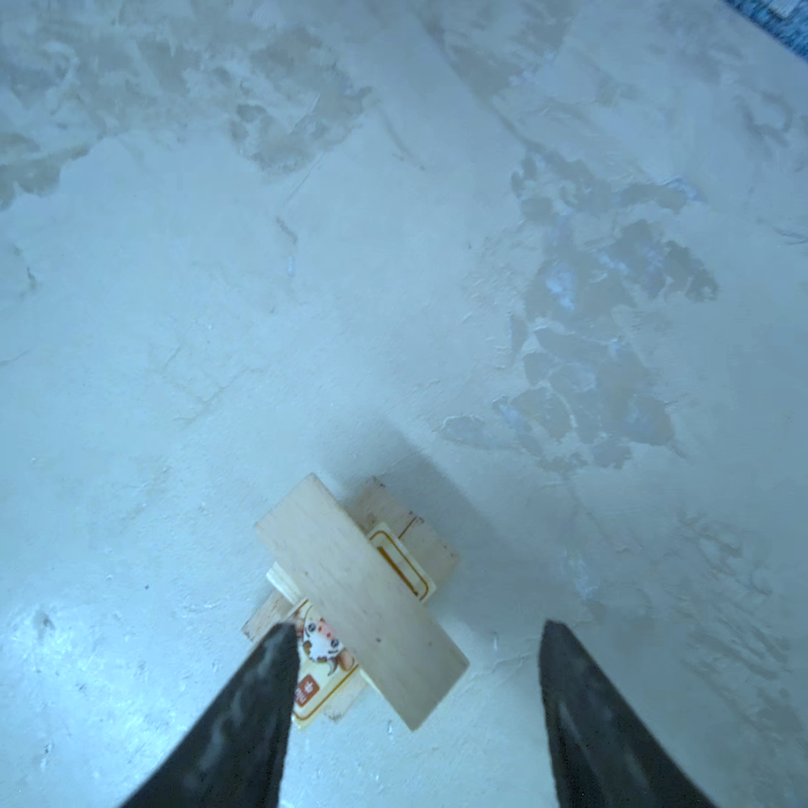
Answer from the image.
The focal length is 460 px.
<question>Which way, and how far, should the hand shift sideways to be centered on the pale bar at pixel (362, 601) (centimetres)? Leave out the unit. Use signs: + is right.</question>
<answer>-1.6</answer>
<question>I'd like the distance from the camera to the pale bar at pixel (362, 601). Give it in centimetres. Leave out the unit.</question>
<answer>14.0</answer>
